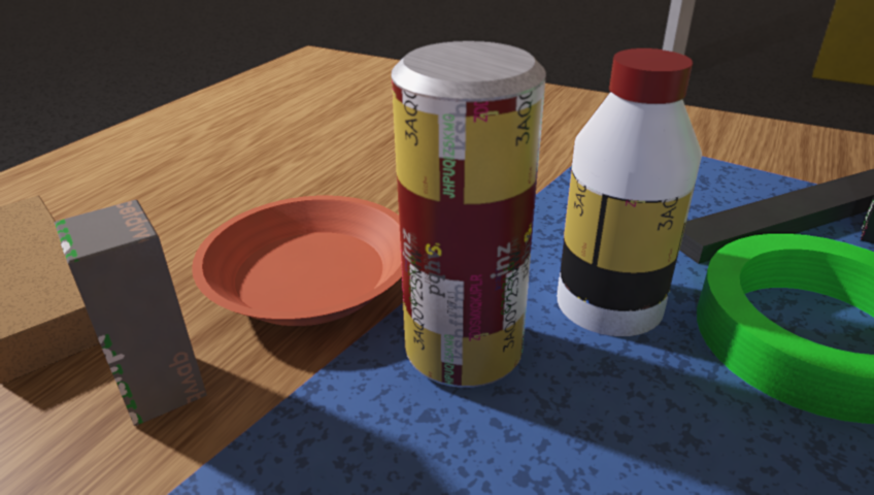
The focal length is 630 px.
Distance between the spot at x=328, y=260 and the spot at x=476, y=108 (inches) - 6.7 inches
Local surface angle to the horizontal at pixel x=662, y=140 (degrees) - 61 degrees
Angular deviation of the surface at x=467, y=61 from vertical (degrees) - 90 degrees
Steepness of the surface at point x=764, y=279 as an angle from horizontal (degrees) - 90 degrees
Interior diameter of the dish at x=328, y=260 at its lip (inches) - 4.1 inches
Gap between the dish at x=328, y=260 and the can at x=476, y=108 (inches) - 0.6 inches
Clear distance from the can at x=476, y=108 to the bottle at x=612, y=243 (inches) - 1.2 inches
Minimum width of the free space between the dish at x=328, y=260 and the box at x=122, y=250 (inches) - 0.7 inches
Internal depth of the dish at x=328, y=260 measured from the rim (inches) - 0.6 inches
